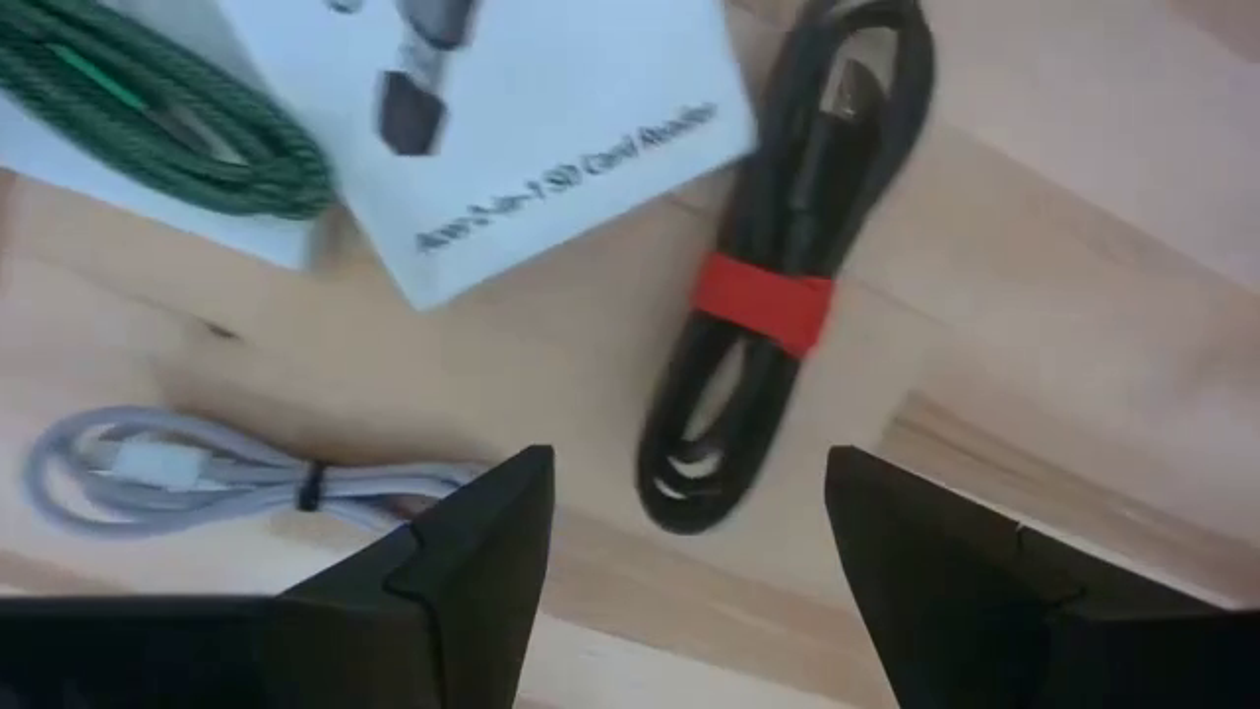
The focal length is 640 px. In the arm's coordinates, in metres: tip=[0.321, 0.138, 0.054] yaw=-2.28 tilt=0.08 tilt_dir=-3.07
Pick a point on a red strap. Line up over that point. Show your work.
Red strap: at (776, 304)
Spot straight below the gripper: (663, 349)
Gap right in the picture ~ 0.024 m
Gap up in the picture ~ 0.015 m
Picture right, in the arm's axes = (cos(yaw), sin(yaw)) = (cos(-2.28), sin(-2.28)) = (-0.651, -0.759)
Picture up, in the arm's axes = (-sin(yaw), cos(yaw)) = (0.759, -0.651)
Move = gap right * picture right + gap up * picture up = 0.024 * (-0.651, -0.759) + 0.015 * (0.759, -0.651) = (-0.004, -0.028) m
Goal = tip + move = (0.321, 0.138) + (-0.004, -0.028) = (0.317, 0.110) m
Length of the move = sqrt((-0.004)**2 + (-0.028)**2) = 0.028 m
Lined up before moving (within 0.02 m)? 0.028 >= 0.02, so no
